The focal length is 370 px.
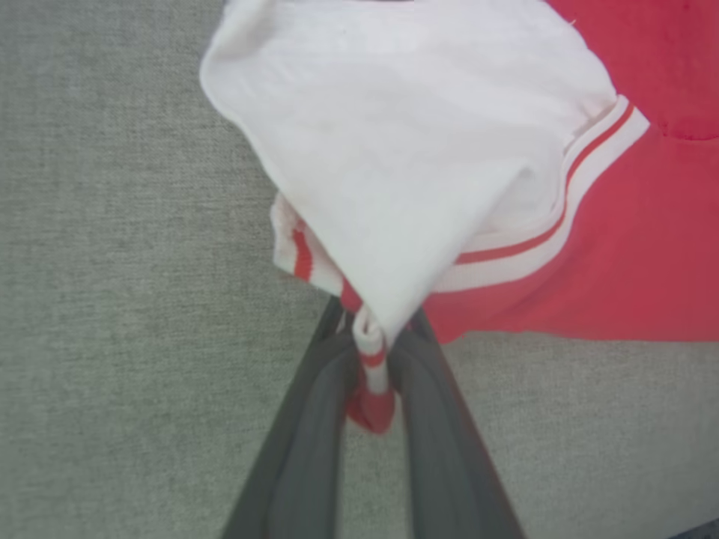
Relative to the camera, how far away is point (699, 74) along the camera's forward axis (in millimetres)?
160

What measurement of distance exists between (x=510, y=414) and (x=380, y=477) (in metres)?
0.06

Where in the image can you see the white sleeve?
(390, 165)

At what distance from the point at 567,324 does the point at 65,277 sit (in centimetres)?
18.5

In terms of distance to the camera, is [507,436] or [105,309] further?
[507,436]

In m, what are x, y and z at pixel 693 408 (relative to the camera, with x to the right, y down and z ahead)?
(0.162, 0.068, 0.163)

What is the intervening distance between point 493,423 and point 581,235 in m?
0.08

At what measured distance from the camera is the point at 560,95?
136 mm

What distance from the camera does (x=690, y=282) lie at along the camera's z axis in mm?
152

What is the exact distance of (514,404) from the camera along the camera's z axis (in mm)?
149

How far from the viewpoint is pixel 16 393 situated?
0.398 ft

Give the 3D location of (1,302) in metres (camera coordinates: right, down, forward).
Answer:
(-0.115, 0.010, 0.122)

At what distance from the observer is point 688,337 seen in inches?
6.26

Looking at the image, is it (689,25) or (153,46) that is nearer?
(153,46)

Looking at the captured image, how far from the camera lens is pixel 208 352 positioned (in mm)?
130

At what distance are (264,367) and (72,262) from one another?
7.2 centimetres

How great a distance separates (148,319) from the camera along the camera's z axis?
12.7cm

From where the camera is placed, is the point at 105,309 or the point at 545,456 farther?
the point at 545,456
